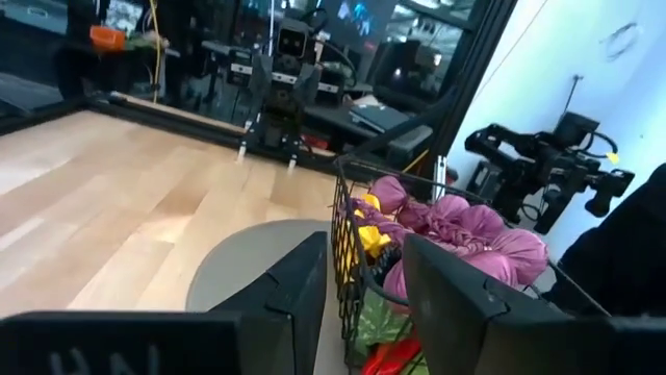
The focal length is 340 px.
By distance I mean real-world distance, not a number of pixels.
**Question:** Kindly provide the distance between the point at (454,279) and the point at (636,23).
**Answer:** 239 centimeters

**Question:** Kindly provide the distance between the point at (547,66) and the point at (313,268).
**Answer:** 228 centimeters

**Question:** Kindly provide the distance between the point at (643,82) and the point at (143,86).
**Answer:** 274 centimeters

**Question:** Report the depth value at the point at (643,82).
**Answer:** 174 centimeters

**Question:** what depth is the point at (313,268) at
**Answer:** 8 centimeters

**Question:** What's the camera's distance to the point at (493,35)?
**Answer:** 62 centimeters

**Question:** Can you tell if the point at (454,279) is closer to the camera than the point at (143,86)?
**Answer:** Yes

